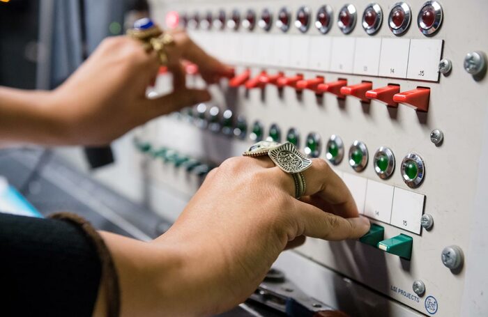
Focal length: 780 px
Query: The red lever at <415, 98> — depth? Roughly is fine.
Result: 22 in.
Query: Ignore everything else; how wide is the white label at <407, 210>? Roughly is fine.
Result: 1 in.
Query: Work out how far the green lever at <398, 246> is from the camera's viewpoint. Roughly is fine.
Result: 22 in.
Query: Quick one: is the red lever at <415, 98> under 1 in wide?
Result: Yes.
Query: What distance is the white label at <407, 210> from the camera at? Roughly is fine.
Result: 23 in.
